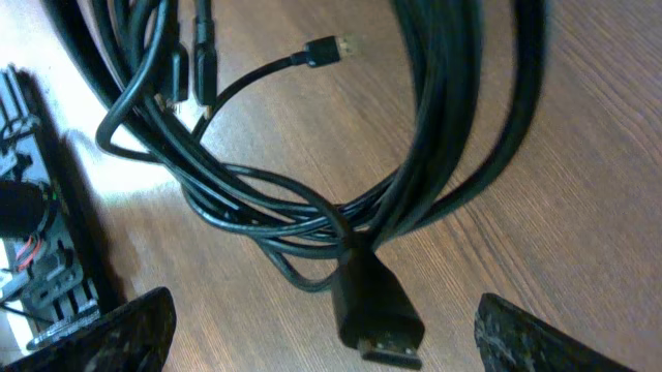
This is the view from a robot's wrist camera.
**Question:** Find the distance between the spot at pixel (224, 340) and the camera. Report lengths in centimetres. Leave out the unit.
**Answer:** 32.2

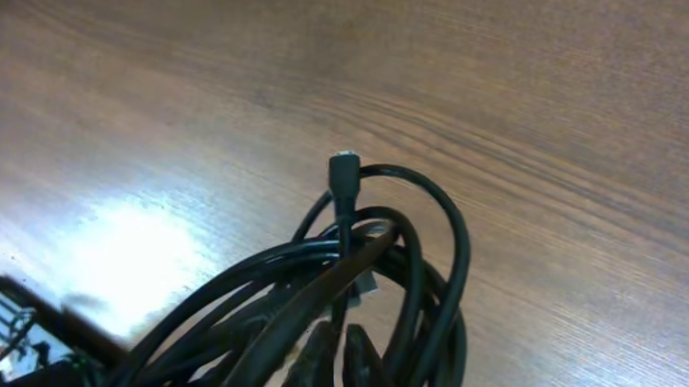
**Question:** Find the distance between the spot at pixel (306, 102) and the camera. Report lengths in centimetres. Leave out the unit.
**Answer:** 36.6

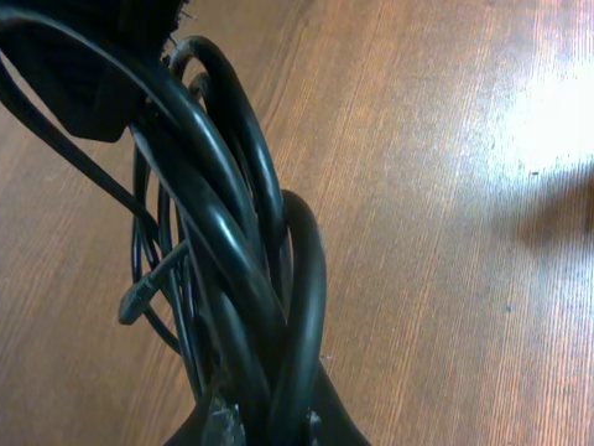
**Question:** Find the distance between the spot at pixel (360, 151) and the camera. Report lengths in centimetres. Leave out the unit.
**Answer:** 37.8

